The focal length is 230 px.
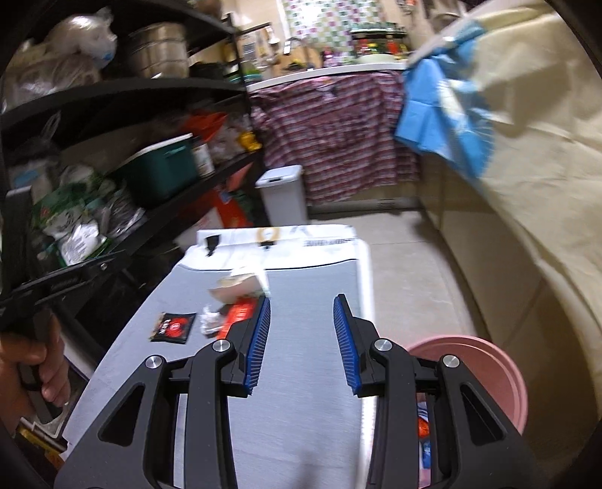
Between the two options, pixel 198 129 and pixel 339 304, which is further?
pixel 198 129

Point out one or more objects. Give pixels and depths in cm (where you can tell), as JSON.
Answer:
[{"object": "black shelf rack", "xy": [135, 89], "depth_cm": 36.2}, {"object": "pink bin", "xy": [497, 376]}, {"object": "red box", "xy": [239, 314]}]

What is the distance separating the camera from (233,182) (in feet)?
3.163

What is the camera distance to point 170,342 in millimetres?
337

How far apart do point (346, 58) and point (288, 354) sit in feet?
6.009

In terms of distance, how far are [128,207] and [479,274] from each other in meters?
0.968

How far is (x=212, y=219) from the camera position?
0.815 metres

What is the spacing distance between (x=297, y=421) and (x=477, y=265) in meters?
0.615

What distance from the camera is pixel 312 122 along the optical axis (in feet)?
3.400

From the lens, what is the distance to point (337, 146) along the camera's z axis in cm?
108.2

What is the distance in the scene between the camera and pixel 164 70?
53.6 cm

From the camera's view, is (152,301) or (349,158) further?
(349,158)

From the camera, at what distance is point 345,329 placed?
0.308 feet

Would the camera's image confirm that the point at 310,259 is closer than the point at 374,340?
No

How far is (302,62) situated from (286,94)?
1.649ft

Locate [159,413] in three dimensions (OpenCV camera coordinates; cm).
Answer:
(-4.2, 5.0, 4.6)

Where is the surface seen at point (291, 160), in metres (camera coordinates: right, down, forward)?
(-0.053, -0.458, 1.164)

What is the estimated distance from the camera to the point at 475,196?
49.7 centimetres
